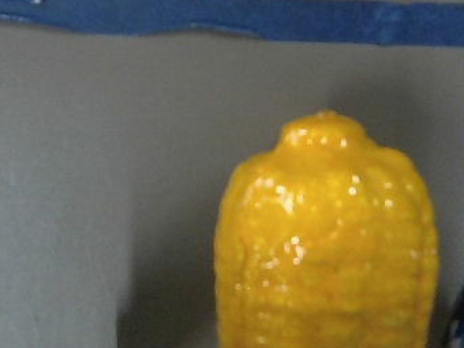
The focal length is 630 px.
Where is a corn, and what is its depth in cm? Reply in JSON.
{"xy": [326, 285], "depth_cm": 11.4}
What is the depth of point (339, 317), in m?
0.115
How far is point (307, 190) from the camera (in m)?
0.115
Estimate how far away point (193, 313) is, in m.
0.150
